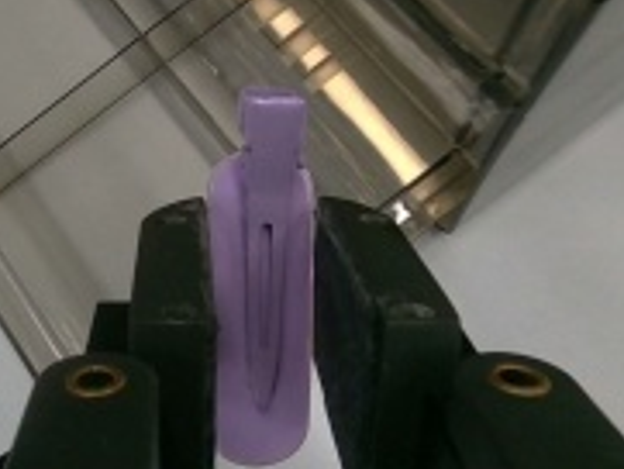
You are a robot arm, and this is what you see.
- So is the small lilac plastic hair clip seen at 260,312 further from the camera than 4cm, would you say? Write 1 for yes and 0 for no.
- 1
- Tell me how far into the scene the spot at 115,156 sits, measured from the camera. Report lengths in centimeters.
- 19.1cm
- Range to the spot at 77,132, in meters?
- 0.193m
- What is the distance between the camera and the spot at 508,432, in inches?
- 2.7in
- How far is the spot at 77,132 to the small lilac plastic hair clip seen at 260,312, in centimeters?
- 11.5cm
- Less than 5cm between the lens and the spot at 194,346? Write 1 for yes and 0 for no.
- 0
